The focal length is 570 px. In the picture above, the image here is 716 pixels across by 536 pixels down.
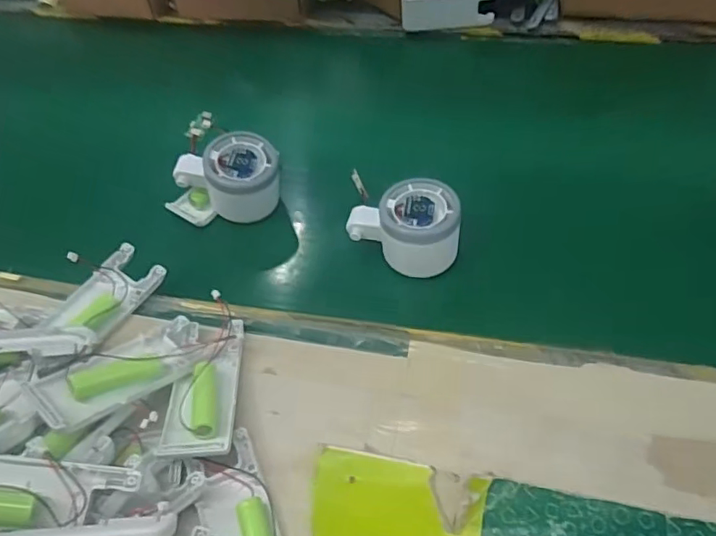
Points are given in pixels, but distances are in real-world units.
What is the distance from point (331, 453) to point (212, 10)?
0.591 metres

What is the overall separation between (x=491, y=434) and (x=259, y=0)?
579mm

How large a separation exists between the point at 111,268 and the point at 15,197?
73.4 centimetres

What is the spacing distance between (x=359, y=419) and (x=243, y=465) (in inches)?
2.91

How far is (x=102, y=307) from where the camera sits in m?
0.401

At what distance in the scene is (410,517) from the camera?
0.313 m

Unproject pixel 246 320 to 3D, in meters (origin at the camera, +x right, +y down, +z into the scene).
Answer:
(-0.078, 0.037, 0.403)

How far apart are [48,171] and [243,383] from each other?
0.832 meters

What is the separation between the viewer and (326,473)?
0.330 meters

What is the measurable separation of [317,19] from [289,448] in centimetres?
53.3

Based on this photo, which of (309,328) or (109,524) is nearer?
(109,524)

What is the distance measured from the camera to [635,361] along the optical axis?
1.210 feet

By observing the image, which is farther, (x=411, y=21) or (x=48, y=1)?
(x=48, y=1)

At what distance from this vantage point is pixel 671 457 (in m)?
0.320

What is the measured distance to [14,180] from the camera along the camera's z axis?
100.0 centimetres

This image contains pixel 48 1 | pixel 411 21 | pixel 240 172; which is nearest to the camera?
pixel 240 172

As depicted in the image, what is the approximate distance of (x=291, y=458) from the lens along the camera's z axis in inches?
13.45

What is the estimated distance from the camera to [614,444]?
1.074 ft

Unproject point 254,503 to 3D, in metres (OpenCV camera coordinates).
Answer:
(-0.056, 0.128, 0.313)

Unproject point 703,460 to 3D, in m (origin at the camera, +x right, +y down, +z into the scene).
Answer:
(0.196, 0.109, 0.318)

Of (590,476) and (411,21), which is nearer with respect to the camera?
(590,476)

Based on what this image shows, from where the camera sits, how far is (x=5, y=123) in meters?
0.953

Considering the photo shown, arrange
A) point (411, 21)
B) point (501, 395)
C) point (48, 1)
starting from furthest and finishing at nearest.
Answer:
point (48, 1), point (411, 21), point (501, 395)
